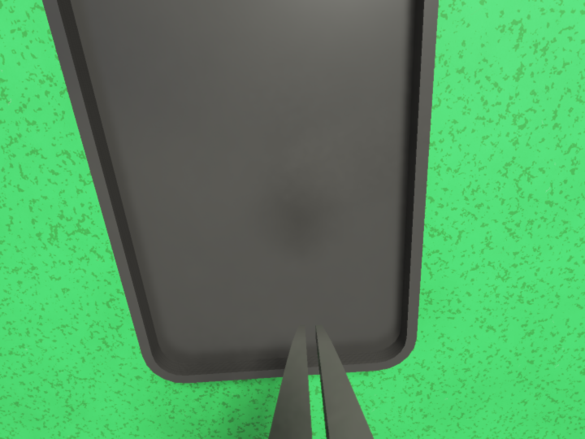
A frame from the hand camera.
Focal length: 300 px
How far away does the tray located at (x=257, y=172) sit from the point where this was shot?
19.2 centimeters
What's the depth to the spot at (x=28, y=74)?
17.6 centimeters
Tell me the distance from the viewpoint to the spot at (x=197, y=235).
20.5 centimeters
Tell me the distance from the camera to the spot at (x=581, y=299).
22.7 centimeters
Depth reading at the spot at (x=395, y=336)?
23.2 centimeters
